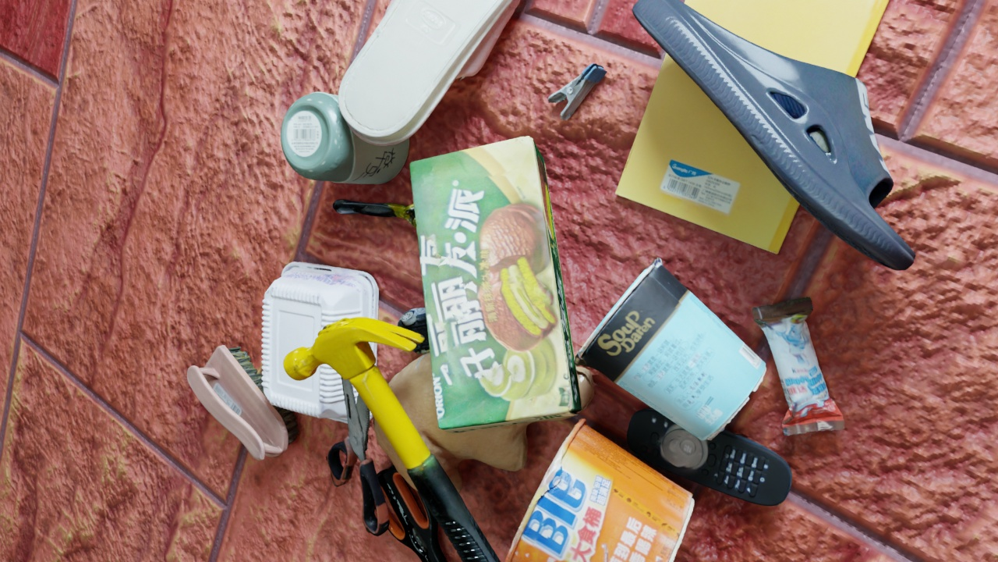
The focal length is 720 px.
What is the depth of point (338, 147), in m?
0.654
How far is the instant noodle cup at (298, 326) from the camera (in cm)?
78.1
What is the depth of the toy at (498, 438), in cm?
67.9
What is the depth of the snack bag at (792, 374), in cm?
55.8
